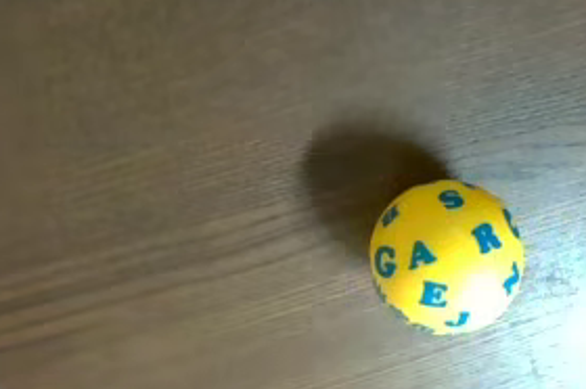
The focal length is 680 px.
Query: What's the camera's distance to the yellow lettered ball? (Unit: inches)
Result: ~10.4 inches
Query: Grasp planning: width of the yellow lettered ball? (Unit: inches)
Result: ~2.4 inches
